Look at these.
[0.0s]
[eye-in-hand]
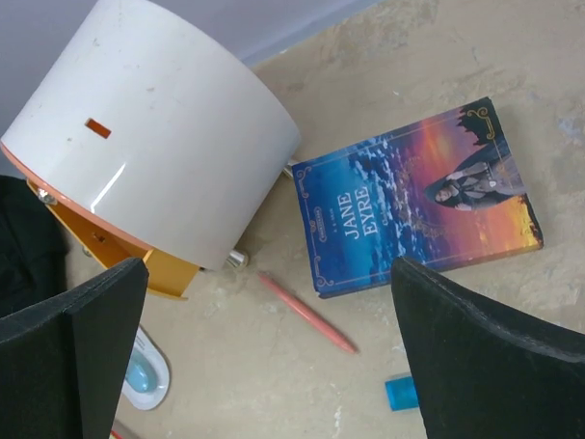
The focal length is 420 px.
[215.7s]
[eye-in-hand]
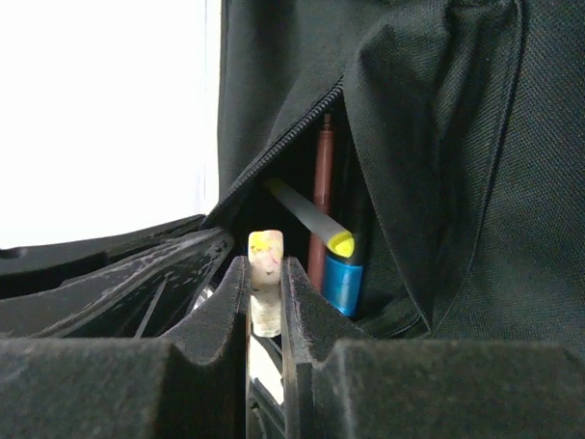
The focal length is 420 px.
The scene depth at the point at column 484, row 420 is 0.03 m.
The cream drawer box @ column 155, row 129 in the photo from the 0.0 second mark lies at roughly 0.32 m from the camera.
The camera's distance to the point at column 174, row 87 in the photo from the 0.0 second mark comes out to 0.32 m.
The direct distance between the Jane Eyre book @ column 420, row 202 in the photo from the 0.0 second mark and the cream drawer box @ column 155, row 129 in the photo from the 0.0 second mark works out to 0.25 m.
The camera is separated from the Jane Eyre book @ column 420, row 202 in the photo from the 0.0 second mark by 0.41 m.
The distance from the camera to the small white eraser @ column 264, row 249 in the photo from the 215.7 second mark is 0.14 m.
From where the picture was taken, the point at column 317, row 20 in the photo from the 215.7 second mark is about 0.21 m away.
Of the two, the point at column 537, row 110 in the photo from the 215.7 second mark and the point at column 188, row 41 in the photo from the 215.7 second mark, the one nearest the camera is the point at column 537, row 110 in the photo from the 215.7 second mark.
